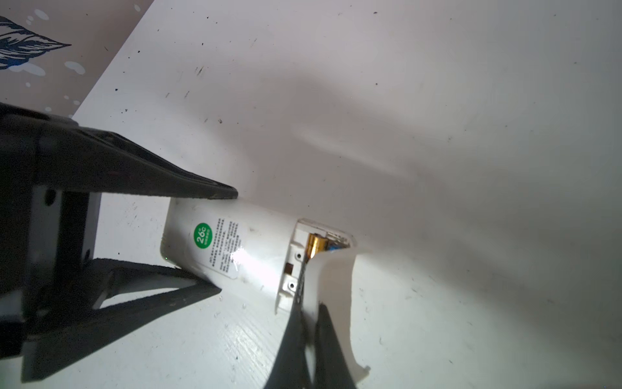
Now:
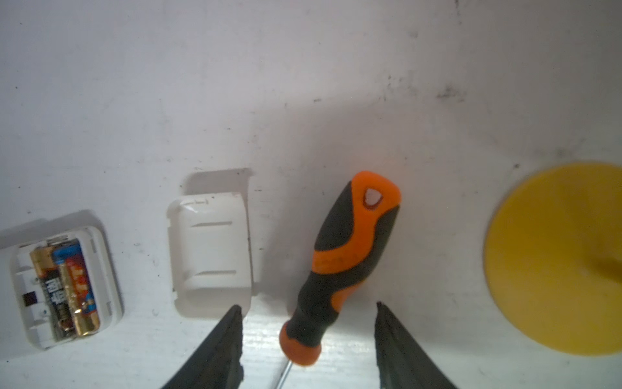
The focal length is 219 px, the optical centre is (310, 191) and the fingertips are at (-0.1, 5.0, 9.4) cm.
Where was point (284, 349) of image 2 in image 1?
out of view
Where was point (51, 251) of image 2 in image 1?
[325, 243]
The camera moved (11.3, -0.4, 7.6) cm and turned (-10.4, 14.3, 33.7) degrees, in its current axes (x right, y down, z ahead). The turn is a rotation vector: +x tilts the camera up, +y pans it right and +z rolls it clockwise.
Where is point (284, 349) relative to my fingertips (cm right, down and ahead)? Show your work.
In image 1: out of view, so can't triangulate
Depth by eye ≈ 8.9 cm
Right of the camera ≈ -1.0 cm
Down from the camera ≈ 6.1 cm
Offset = (right, down, depth) - fingertips = (-1.0, 6.1, 8.9) - (-0.1, 5.0, 9.4) = (-0.9, 1.1, -0.5) cm
Between the fingers? yes
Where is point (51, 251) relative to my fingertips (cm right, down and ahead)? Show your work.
In image 1: (325, 243)
Lens distortion: small
Corrected for the turn = (325, 243) rotated by (10.4, -14.3, -33.7) degrees = (288, 203)
Disparity in x = 288 - 51 = 237 px
Pixels from centre = 288 - 310 = -22 px
Depth = (focal length × move right - pixels from centre × move ahead) / disparity = (219 × 11.3 - (-22) × 7.6) / 237 = (2474.7 - (-167.2)) / 237 = 2641.9 / 237 = 11.1 cm
Right of the camera = (x - centre x) × depth / focal length = (51 - 310) × 11.1 / 219 = -13.1 cm
Down from the camera = (y - centre y) × depth / focal length = (251 - 191) × 11.1 / 219 = 3.0 cm
Offset = (right, down, depth) - fingertips = (-13.1, 3.0, 11.1) - (-0.1, 5.0, 9.4) = (-13.0, -2.0, 1.7) cm
Between the fingers? no
